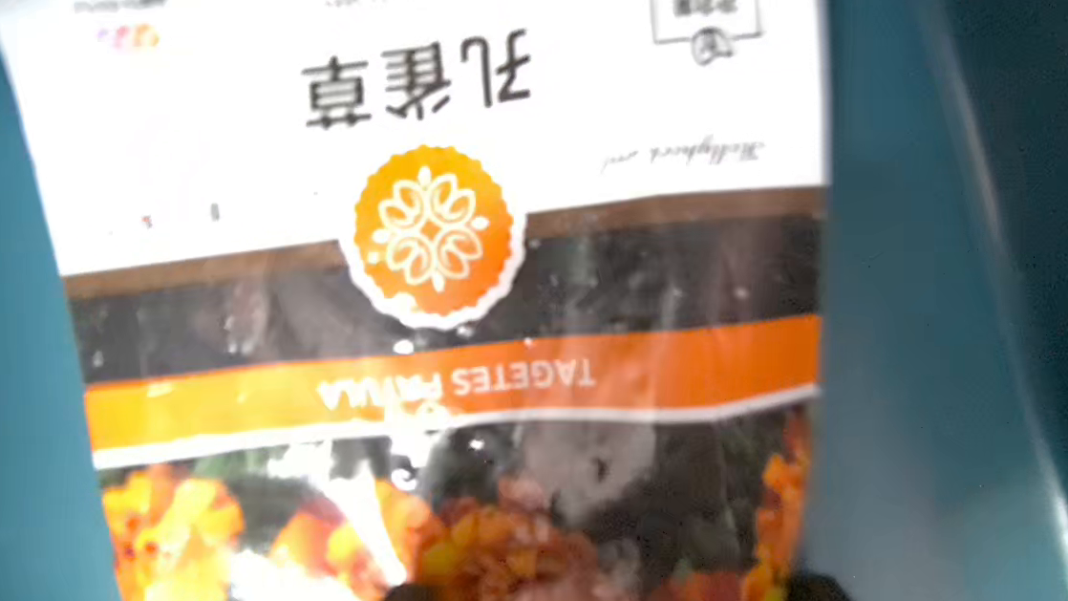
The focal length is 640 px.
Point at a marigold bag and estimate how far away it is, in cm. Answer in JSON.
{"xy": [429, 134], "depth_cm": 9.0}
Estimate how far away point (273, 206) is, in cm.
9.1
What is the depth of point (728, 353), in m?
0.088
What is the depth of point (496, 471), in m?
0.089
